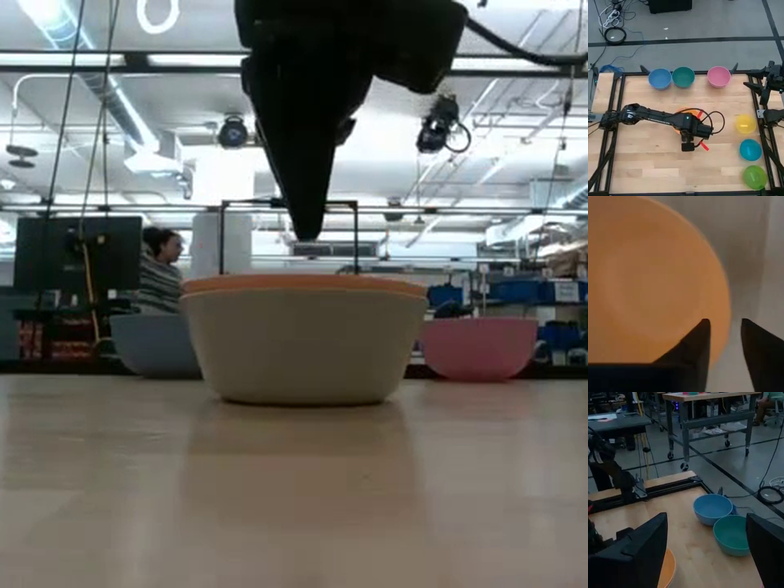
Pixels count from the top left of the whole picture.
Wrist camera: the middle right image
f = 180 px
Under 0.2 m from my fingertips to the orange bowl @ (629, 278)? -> Yes.
